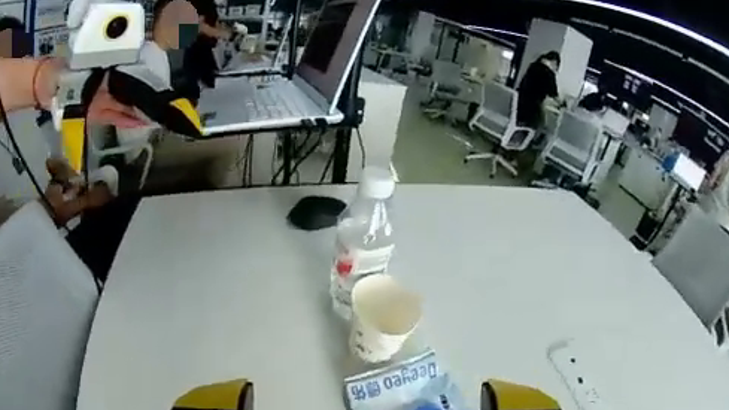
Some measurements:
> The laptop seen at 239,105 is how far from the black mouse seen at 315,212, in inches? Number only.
11
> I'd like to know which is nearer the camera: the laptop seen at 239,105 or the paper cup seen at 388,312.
paper cup
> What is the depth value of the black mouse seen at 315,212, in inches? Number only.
19
